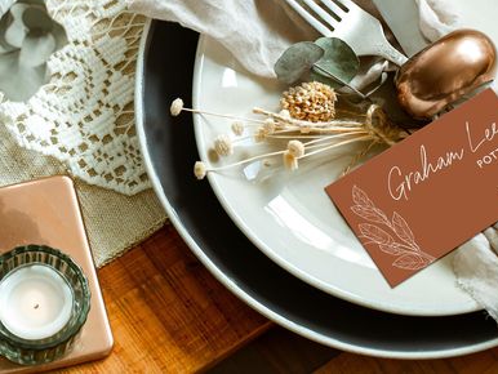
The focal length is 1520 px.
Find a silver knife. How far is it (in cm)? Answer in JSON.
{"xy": [410, 31], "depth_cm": 79.7}
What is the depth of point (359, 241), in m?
0.770
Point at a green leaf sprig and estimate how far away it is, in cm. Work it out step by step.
Location: (319, 63)
Opposite edges: (276, 62), (359, 63)
Size in pixels = √((359 − 276)² + (63 − 62)²) = 83 px
Actual size ≈ 4.3 cm
Depth = focal length × actual size ÷ size in pixels = 1520 × 4.3 ÷ 83 = 78.7 cm
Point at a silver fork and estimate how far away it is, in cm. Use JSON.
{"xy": [327, 5], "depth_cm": 80.0}
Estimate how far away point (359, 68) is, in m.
0.795
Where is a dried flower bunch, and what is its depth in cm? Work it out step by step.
Location: (294, 132)
Opposite edges: (173, 114), (405, 132)
Size in pixels = √((405 − 173)² + (132 − 114)²) = 233 px
Actual size ≈ 11.9 cm
Depth = focal length × actual size ÷ size in pixels = 1520 × 11.9 ÷ 233 = 77.6 cm
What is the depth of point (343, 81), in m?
0.780
